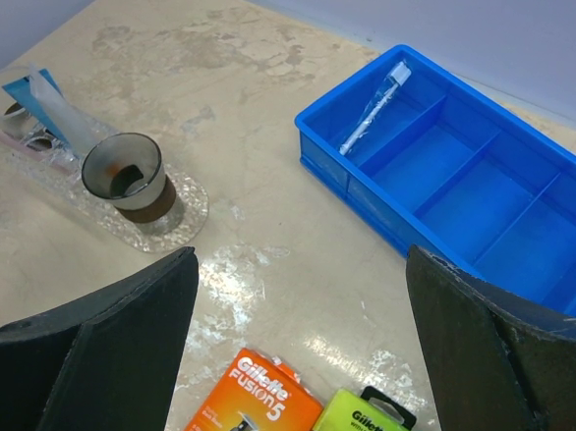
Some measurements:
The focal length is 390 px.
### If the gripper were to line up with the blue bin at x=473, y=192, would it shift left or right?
Right

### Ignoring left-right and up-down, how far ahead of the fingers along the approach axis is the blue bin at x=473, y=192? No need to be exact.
About 25 centimetres

